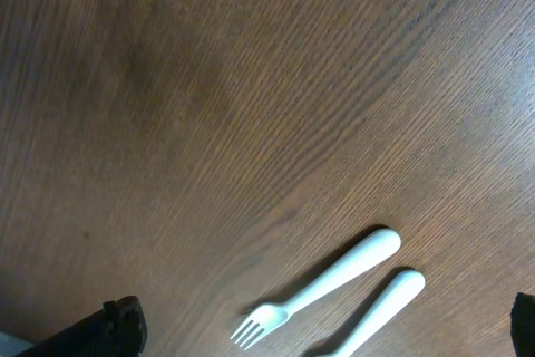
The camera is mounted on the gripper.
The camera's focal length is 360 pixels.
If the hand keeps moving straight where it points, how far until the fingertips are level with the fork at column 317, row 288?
0.136 m
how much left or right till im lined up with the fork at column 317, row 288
Left: 0.002 m
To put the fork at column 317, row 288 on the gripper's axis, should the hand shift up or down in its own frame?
Down
